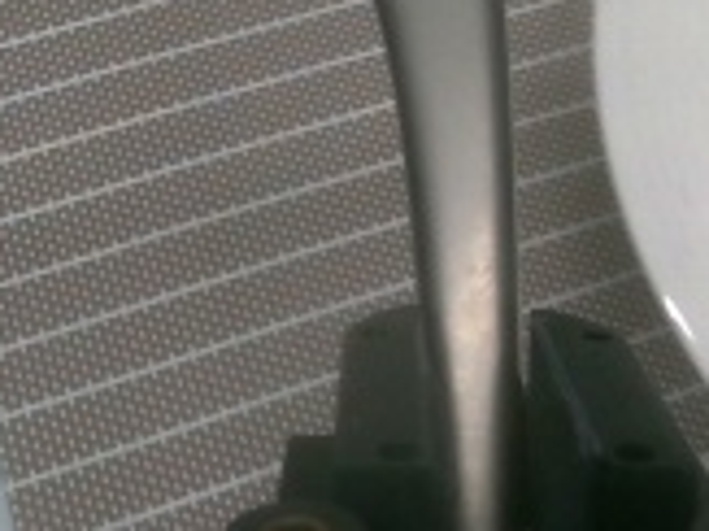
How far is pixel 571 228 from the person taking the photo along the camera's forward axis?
0.19 meters

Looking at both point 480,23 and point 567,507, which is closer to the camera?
point 567,507

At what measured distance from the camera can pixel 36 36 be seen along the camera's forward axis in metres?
0.20

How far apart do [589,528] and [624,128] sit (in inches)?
3.94

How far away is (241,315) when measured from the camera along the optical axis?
0.18 meters

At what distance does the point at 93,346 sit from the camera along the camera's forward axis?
0.583ft

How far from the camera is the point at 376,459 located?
7.8cm

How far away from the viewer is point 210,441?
0.564 ft

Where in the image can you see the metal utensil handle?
[450,137]

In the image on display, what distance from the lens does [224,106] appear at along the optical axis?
0.20m

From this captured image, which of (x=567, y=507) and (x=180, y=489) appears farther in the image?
(x=180, y=489)

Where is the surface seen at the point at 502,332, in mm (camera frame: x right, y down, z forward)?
(15, 7, 93)

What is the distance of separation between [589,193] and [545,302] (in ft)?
0.08

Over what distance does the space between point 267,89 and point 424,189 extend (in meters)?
0.11

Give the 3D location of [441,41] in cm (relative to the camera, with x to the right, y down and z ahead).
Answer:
(0.9, -2.3, 9.9)

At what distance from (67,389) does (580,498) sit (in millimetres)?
122

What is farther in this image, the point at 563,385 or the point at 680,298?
the point at 680,298

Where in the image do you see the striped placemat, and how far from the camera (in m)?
[184,219], 0.187 m

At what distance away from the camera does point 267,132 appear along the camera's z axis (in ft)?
0.64
